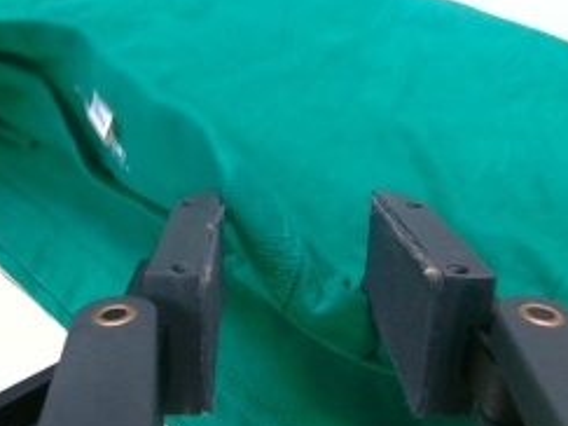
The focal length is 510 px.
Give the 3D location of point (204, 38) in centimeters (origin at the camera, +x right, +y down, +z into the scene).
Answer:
(-3.9, -8.5, 24.2)

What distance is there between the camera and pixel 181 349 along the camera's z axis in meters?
0.074

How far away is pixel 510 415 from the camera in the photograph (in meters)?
0.068

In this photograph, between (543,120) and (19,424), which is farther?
(543,120)

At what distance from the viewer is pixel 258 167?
0.203 metres

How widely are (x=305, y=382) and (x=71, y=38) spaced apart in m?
0.140

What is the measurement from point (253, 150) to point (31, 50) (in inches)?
3.56

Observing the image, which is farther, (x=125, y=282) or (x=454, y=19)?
(x=454, y=19)

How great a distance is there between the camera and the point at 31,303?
17.8 centimetres

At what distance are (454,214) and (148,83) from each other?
0.468 ft

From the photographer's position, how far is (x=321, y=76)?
8.95 inches

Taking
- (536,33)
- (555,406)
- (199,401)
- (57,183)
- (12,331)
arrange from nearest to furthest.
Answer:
(555,406), (199,401), (12,331), (57,183), (536,33)

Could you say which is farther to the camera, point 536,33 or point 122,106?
point 536,33

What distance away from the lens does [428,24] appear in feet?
0.786

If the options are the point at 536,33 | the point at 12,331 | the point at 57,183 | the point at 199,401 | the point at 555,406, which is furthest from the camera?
the point at 536,33

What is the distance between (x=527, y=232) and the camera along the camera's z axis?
18.9cm

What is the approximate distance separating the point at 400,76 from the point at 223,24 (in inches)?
3.54

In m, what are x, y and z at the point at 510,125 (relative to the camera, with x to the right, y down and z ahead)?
(0.091, -0.036, 0.210)

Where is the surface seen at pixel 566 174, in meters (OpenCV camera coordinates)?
(0.106, -0.015, 0.199)

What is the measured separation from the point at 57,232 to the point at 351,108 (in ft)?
0.427

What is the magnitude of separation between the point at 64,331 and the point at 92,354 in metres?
0.127

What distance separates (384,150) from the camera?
0.208 meters

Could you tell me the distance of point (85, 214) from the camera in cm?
19.3
